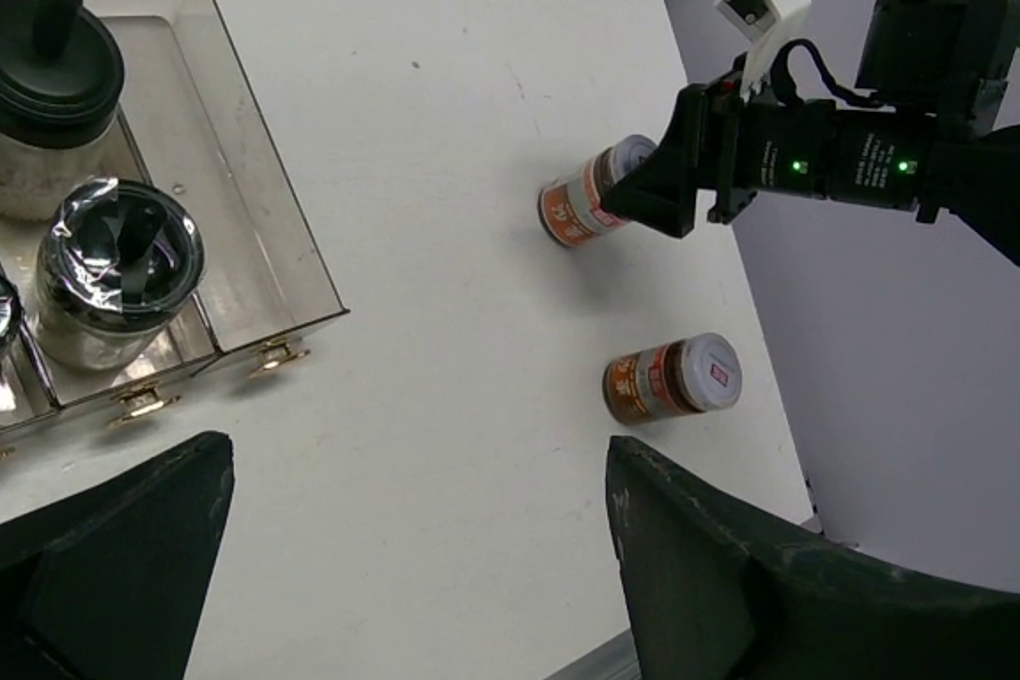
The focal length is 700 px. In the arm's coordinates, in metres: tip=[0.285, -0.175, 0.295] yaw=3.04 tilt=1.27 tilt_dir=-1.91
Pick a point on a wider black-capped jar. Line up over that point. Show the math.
Wider black-capped jar: pixel (38, 64)
Going straight down, the gripper lands at: (123, 531)
Gap right in the picture ≈ -0.081 m
Gap up in the picture ≈ 0.174 m
Picture right, in the arm's axes = (cos(yaw), sin(yaw)) = (cos(3.04), sin(3.04)) = (-0.995, 0.101)
Picture up, in the arm's axes = (-sin(yaw), cos(yaw)) = (-0.101, -0.995)
Move = gap right · picture right + gap up · picture up = -0.081 · (-0.995, 0.101) + 0.174 · (-0.101, -0.995) = (0.063, -0.181) m
Target = tip + move = (0.285, -0.175) + (0.063, -0.181) = (0.348, -0.356) m
Distance to move = √(0.063² + (-0.181)²) = 0.192 m
Lined up to begin with (within 0.02 m)? 0.192 ≥ 0.02, so no
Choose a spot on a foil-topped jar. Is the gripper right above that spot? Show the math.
Foil-topped jar: pixel (121, 262)
Going straight down, the gripper lands at: (123, 531)
Gap right in the picture ≈ -0.038 m
Gap up in the picture ≈ 0.099 m
Picture right, in the arm's axes = (cos(yaw), sin(yaw)) = (cos(3.04), sin(3.04)) = (-0.995, 0.101)
Picture up, in the arm's axes = (-sin(yaw), cos(yaw)) = (-0.101, -0.995)
Move = gap right · picture right + gap up · picture up = -0.038 · (-0.995, 0.101) + 0.099 · (-0.101, -0.995) = (0.028, -0.102) m
Target = tip + move = (0.285, -0.175) + (0.028, -0.102) = (0.313, -0.277) m
Distance to move = √(0.028² + (-0.102)²) = 0.106 m
Lined up (within 0.02 m)? 0.106 ≥ 0.02, so no
